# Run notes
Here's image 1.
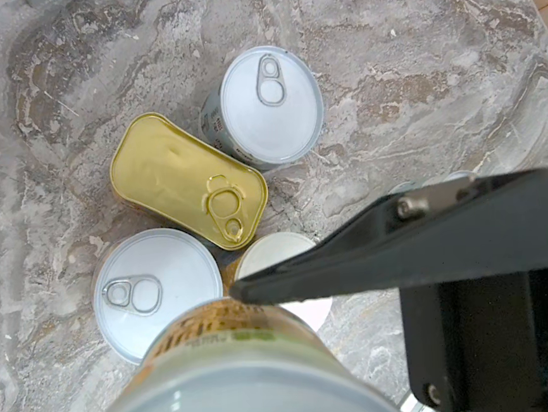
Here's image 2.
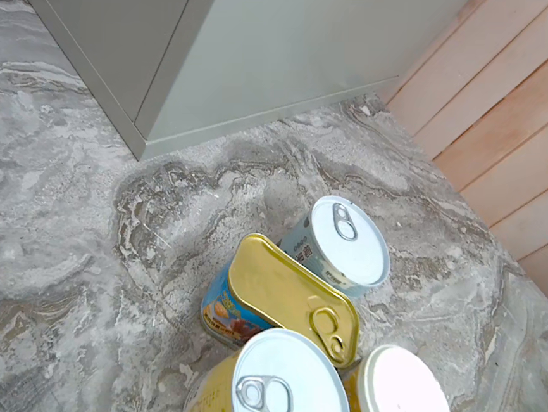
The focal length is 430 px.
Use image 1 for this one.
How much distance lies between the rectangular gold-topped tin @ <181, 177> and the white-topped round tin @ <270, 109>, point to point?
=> 7.3 cm
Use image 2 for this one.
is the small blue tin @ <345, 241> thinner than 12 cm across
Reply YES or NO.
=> YES
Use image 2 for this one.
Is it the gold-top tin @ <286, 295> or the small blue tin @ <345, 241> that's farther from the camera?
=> the small blue tin
